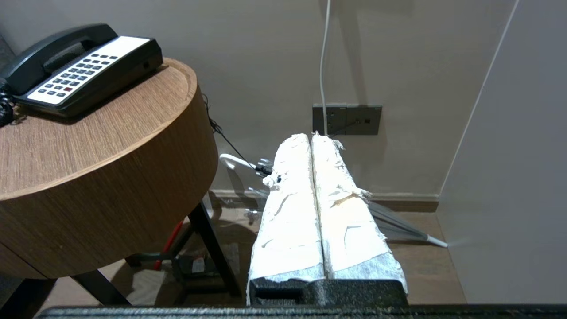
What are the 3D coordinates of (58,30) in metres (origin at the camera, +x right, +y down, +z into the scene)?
(-0.514, -0.302, 0.644)

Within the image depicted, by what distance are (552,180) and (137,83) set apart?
0.694 m

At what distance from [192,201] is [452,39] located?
1.968 ft

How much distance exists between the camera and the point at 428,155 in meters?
0.799

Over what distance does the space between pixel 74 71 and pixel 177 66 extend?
0.158 meters

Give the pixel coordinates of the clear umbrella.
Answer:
[398, 228]

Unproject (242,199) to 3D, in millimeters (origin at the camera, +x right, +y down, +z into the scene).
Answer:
(-146, 130, 1010)

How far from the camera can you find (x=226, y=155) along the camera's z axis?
86.8 centimetres

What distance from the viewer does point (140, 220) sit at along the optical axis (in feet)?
1.264

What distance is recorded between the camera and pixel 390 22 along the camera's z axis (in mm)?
572

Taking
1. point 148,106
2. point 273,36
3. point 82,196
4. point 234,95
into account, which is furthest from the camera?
point 234,95

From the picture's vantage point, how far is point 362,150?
811mm

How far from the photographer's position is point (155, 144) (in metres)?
0.360

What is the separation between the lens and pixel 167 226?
16.77 inches

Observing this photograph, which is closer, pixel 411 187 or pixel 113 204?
pixel 113 204

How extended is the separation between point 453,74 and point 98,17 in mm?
797

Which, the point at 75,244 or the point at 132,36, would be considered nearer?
the point at 75,244

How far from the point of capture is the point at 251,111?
754 mm
